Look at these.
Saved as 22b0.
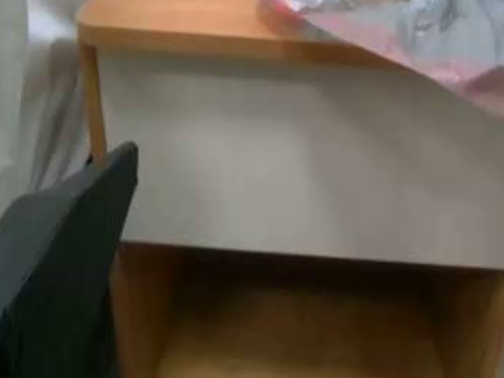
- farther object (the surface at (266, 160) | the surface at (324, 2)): surface at (266, 160)
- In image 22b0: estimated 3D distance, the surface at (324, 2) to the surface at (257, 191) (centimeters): 14
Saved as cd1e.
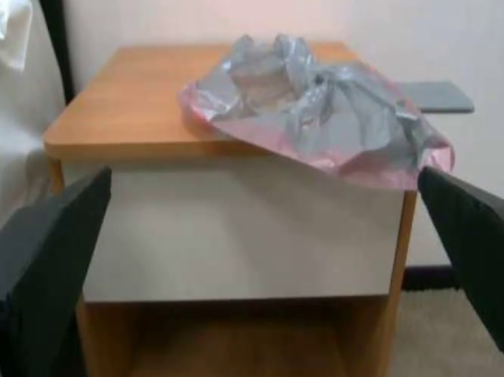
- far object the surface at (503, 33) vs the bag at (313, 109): surface at (503, 33)
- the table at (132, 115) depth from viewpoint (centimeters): 40
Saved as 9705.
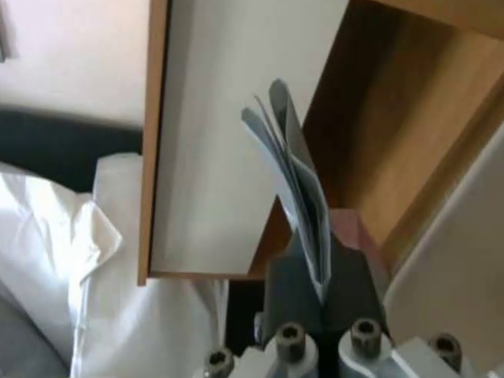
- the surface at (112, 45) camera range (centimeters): 70
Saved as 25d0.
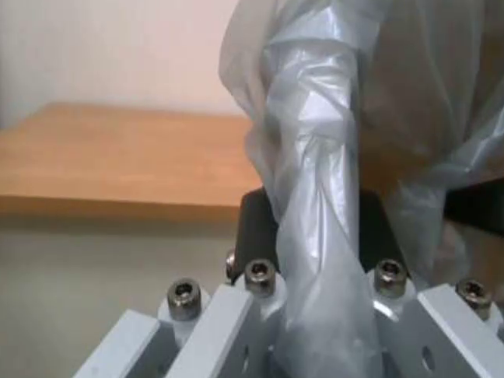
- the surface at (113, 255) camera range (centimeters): 35
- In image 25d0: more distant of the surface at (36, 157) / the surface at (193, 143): surface at (193, 143)
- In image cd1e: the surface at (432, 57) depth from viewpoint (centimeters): 69
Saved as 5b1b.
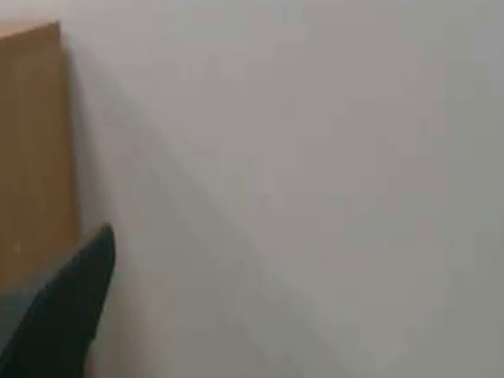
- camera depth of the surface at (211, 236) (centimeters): 77
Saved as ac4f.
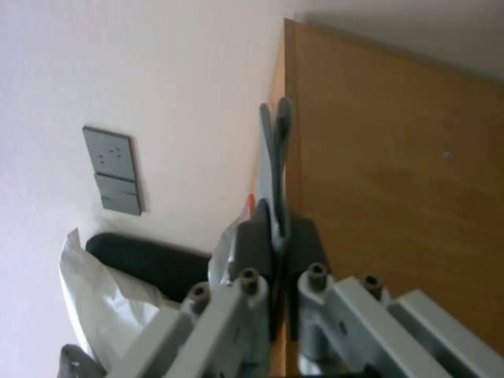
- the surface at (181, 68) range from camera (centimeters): 39
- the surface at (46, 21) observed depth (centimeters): 37
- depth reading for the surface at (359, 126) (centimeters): 23
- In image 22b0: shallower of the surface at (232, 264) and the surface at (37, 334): surface at (37, 334)
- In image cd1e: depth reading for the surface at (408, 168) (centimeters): 30
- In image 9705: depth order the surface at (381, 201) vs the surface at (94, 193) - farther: surface at (94, 193)
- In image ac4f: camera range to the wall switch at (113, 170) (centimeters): 52
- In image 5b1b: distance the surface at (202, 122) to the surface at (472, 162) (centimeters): 35
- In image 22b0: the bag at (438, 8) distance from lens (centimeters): 29
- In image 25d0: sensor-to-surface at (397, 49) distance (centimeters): 9
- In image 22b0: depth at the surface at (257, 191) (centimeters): 41
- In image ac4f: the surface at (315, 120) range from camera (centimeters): 22
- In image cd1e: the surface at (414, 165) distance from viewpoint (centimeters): 30
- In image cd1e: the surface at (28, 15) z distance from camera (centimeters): 43
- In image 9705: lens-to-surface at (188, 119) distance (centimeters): 38
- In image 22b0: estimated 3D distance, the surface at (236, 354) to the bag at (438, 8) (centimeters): 45
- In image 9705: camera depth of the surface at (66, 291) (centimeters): 68
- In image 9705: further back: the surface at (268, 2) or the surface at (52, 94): surface at (52, 94)
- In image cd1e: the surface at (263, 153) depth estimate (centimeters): 35
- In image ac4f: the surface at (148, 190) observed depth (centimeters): 55
